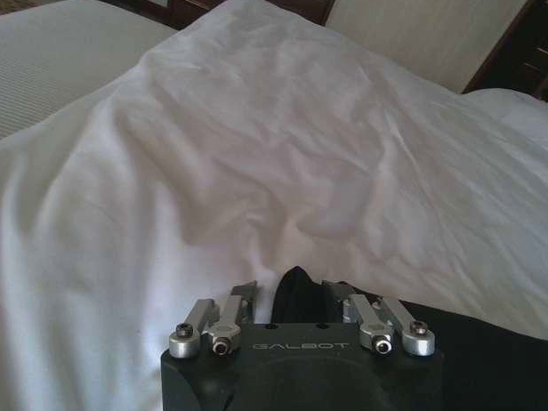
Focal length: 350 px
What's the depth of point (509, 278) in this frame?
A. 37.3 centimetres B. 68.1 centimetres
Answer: A. 37.3 centimetres
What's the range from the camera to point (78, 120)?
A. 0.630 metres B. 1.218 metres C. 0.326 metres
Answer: C. 0.326 metres
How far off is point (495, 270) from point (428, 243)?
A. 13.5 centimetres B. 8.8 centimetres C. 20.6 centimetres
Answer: B. 8.8 centimetres
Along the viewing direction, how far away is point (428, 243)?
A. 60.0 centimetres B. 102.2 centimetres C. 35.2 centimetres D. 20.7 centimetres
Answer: C. 35.2 centimetres
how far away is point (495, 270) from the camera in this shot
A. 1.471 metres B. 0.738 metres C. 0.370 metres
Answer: C. 0.370 metres
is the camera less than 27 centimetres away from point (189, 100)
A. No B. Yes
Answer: A. No
